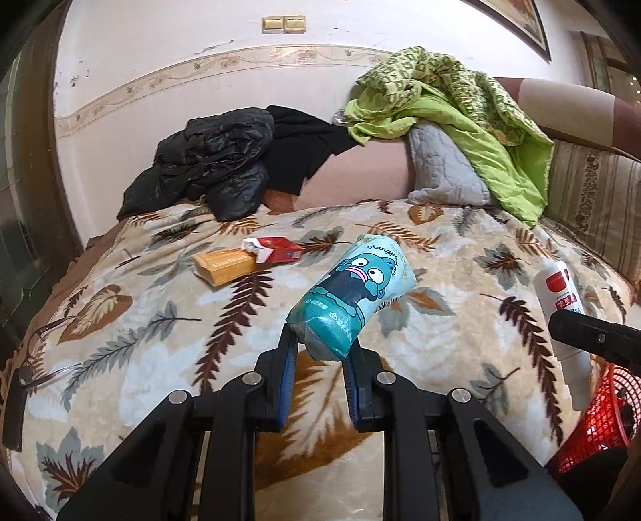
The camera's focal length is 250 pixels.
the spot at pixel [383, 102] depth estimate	650 mm
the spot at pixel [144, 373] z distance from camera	199 mm
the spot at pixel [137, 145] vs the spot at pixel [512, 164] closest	the spot at pixel [512, 164]
